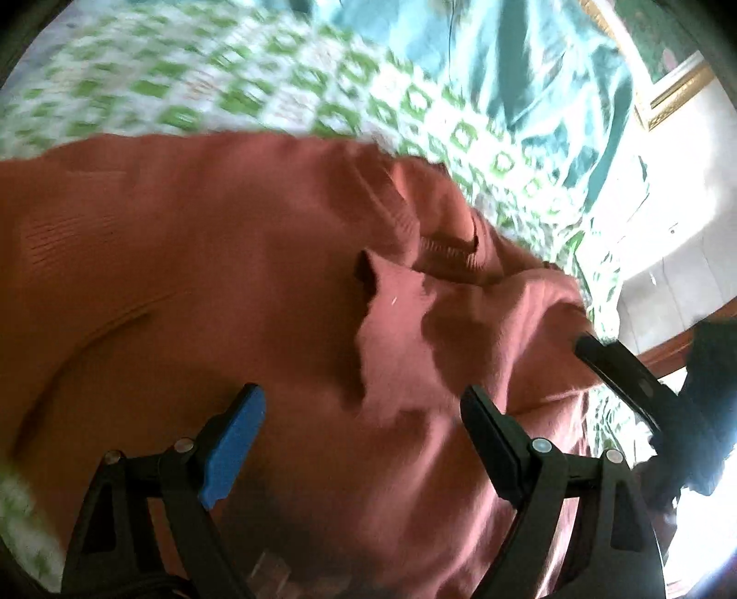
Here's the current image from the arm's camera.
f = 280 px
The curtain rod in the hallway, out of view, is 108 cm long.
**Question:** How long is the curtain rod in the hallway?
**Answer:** The curtain rod in the hallway is 108 cm long.

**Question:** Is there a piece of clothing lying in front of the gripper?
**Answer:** Yes, there is.

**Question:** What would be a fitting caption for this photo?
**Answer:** Gripper over a rust-red garment on a bed

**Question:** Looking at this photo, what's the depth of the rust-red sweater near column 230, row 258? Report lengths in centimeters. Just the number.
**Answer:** 11.9

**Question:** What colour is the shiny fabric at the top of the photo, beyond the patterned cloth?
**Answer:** Teal blue

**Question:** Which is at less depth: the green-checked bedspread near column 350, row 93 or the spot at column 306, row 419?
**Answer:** spot at column 306, row 419

